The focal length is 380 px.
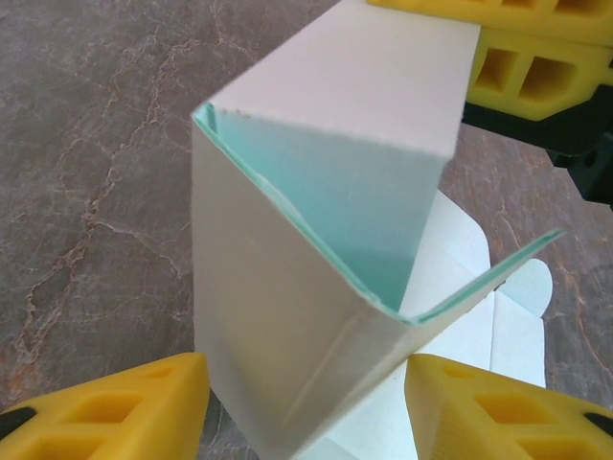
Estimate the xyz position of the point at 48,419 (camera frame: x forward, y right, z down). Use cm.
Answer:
(6.1, -4.1, 3.1)

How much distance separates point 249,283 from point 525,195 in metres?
0.339

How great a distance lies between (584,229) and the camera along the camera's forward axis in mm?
362

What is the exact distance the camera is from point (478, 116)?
104 mm

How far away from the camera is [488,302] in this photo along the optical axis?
23.9cm

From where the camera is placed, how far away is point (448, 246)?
254 millimetres

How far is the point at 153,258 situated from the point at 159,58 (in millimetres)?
117

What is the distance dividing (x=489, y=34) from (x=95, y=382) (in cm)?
11.8

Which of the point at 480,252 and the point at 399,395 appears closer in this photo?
the point at 399,395

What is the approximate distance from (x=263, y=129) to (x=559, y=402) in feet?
0.226

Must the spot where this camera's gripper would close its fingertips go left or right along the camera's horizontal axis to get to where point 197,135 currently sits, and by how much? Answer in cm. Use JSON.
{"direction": "left", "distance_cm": 1.8}

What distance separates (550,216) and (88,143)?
0.366 meters

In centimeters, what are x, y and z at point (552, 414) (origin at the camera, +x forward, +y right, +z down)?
(6.2, 4.2, 3.1)

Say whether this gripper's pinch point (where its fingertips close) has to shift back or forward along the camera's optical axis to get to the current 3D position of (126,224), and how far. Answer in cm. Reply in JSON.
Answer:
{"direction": "forward", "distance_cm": 6.1}

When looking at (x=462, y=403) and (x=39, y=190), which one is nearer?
(x=462, y=403)

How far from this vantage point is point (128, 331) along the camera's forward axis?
0.137m

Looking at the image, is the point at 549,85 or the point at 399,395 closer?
the point at 549,85

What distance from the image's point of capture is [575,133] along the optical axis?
95mm

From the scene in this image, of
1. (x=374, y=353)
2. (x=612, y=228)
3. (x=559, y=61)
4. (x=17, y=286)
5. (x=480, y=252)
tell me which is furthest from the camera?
(x=612, y=228)

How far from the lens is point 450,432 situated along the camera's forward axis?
6.7cm

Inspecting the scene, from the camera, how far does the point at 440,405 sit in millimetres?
72

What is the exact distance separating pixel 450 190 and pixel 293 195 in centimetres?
24.9

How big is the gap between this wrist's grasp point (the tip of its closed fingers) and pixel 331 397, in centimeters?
2.0

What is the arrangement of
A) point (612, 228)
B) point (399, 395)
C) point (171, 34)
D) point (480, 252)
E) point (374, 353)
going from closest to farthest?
point (374, 353), point (399, 395), point (171, 34), point (480, 252), point (612, 228)

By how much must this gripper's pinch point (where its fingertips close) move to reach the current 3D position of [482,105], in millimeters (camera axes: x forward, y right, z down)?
(8, 48, -69)

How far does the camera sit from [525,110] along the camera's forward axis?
9.7cm

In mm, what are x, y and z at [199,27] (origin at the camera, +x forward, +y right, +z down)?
(230, -63, -125)
